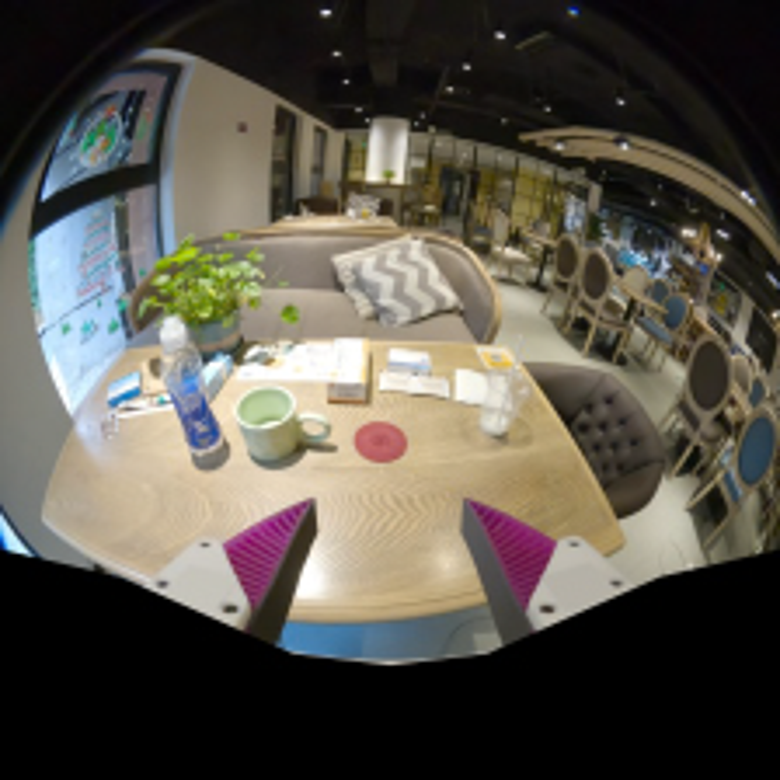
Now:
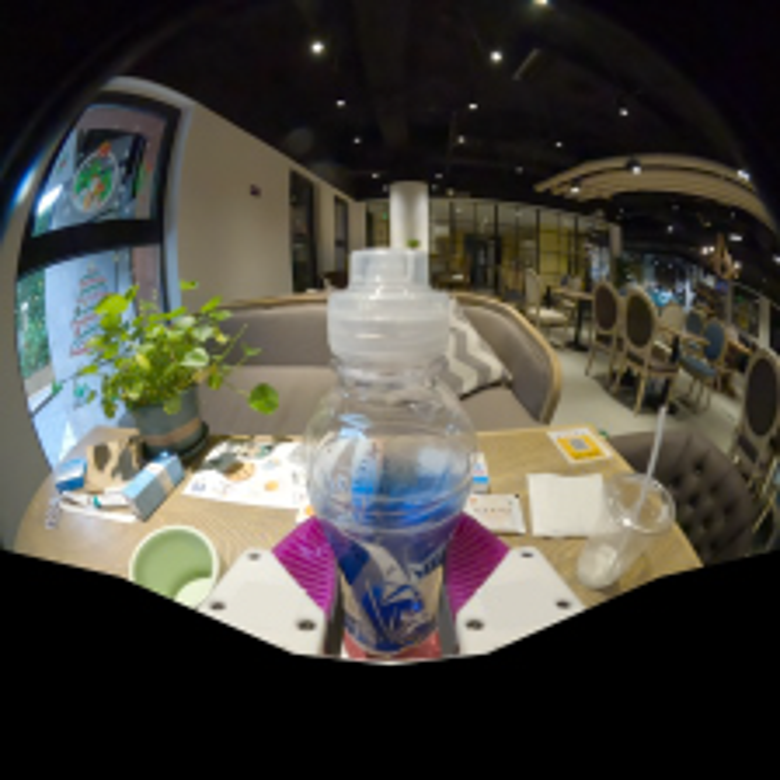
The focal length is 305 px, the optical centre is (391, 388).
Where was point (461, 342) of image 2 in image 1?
[423, 276]
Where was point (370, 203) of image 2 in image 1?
[350, 133]
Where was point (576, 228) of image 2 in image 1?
[555, 178]
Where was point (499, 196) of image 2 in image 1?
[481, 138]
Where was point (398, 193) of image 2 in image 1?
[380, 127]
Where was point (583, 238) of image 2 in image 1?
[561, 188]
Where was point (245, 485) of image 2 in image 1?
[280, 370]
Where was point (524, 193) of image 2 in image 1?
[506, 139]
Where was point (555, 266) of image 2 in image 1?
[528, 209]
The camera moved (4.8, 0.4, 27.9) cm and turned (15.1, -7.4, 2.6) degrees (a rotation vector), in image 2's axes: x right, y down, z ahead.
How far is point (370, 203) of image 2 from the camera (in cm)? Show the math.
In image 1: (350, 133)
Lens distortion: too large to triangulate
Estimated depth ≈ 525.4 cm
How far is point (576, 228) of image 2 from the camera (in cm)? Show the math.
In image 1: (555, 178)
Lens distortion: too large to triangulate
Estimated depth ≈ 481.9 cm
